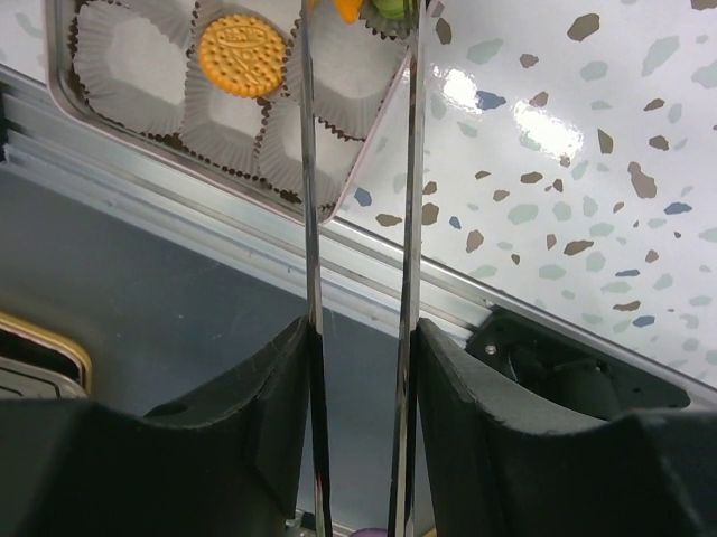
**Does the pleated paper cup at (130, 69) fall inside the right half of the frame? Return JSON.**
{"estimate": "no"}

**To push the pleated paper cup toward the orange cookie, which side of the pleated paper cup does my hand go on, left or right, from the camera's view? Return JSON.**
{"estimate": "left"}

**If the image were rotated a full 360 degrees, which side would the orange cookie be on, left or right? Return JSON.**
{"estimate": "left"}

